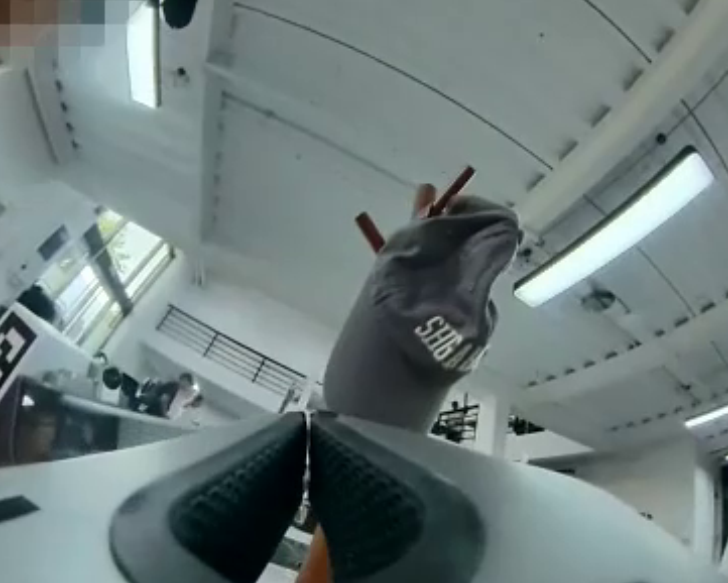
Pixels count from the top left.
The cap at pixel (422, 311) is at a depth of 0.25 m.
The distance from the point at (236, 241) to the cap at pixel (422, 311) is 2.74 m.
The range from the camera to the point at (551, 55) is 1.04 m.
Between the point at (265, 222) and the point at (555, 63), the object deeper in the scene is the point at (265, 222).
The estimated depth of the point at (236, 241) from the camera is 2.65 m.
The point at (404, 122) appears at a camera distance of 1.48 m.
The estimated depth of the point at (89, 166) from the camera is 2.37 m.
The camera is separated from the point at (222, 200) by 2.32 m.
